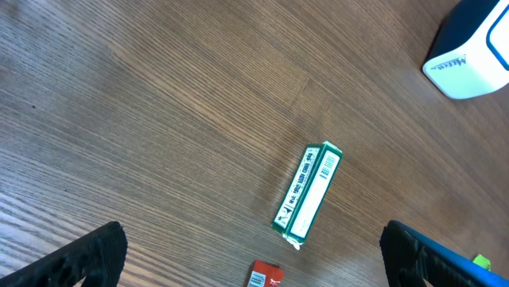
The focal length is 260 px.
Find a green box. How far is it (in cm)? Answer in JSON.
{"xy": [296, 215], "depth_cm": 23.6}
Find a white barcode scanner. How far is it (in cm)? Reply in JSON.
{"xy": [465, 67], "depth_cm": 30.8}
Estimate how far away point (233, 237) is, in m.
0.248
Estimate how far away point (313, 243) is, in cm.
28.3
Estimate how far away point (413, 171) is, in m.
0.342
